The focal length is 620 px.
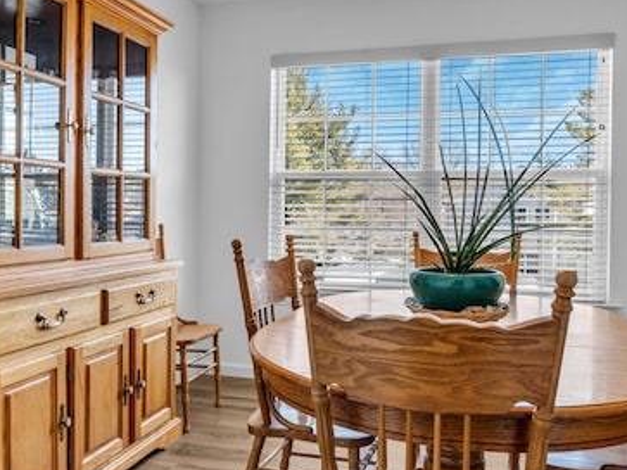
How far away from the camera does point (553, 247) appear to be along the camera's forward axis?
12.1 feet

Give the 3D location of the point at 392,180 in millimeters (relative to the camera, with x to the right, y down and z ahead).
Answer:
(504, -348, 3925)

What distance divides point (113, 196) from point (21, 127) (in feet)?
1.88

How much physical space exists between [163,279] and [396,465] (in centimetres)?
133

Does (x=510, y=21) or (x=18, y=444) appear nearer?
(x=18, y=444)

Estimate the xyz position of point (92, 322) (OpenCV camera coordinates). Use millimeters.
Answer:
(-833, 325, 2375)

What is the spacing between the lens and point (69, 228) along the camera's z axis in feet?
7.80

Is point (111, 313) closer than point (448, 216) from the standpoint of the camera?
Yes

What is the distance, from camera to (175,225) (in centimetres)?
392

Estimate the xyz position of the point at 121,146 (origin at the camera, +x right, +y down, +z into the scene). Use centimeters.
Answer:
(-84, -39, 270)

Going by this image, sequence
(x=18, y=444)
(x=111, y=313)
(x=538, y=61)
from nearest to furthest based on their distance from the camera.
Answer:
1. (x=18, y=444)
2. (x=111, y=313)
3. (x=538, y=61)

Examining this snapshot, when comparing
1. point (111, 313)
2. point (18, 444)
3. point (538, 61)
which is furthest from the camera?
point (538, 61)

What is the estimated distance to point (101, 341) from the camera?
243cm

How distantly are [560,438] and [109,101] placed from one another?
2.14 m

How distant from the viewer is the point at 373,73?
3923 mm

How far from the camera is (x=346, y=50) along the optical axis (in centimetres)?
393

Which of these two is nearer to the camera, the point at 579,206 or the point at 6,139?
the point at 6,139

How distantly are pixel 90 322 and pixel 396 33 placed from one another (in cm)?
256

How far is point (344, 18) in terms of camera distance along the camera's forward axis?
392cm

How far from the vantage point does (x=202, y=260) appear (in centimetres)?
425

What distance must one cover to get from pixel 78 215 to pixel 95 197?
0.13 m

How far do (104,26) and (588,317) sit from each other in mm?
2209

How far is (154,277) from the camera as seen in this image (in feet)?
9.15
